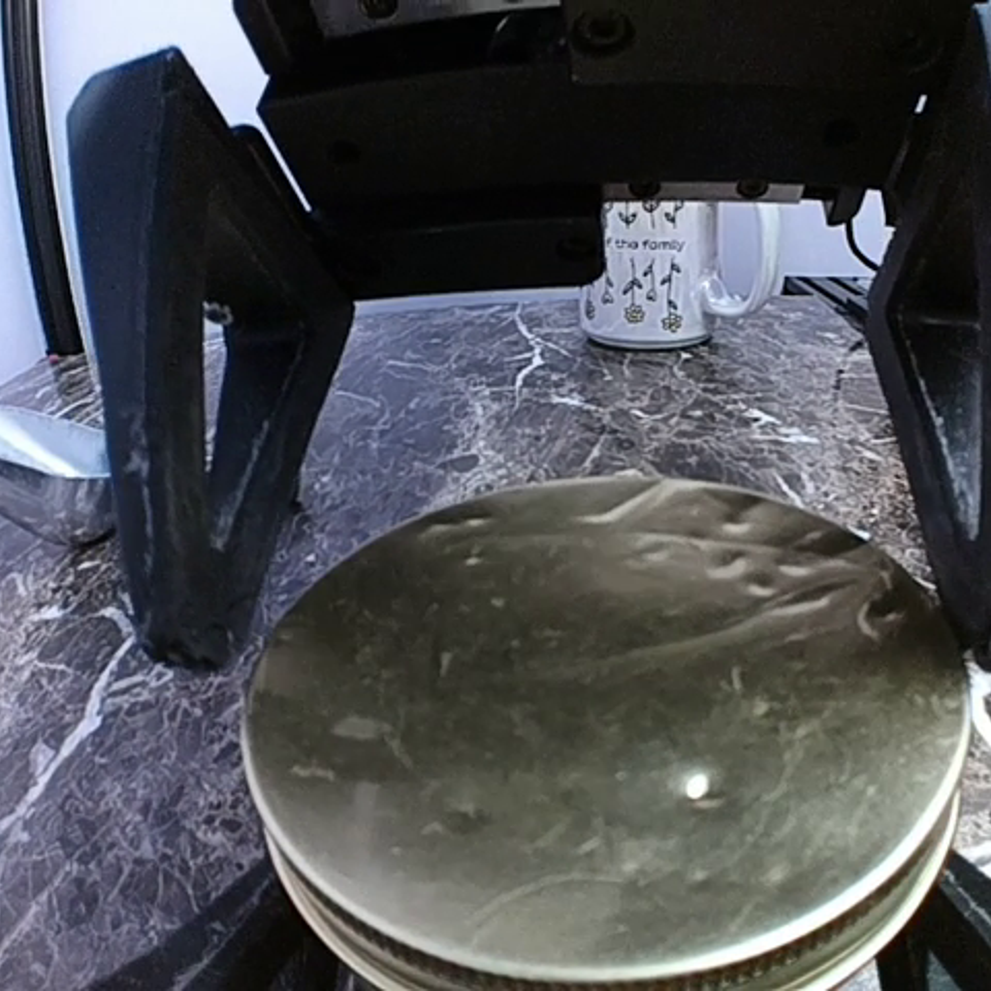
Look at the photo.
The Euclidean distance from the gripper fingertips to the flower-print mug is 34.0 centimetres.
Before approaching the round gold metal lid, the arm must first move 0.1 centimetres left and 4.0 centimetres up.
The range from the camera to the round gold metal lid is 6.5 centimetres.
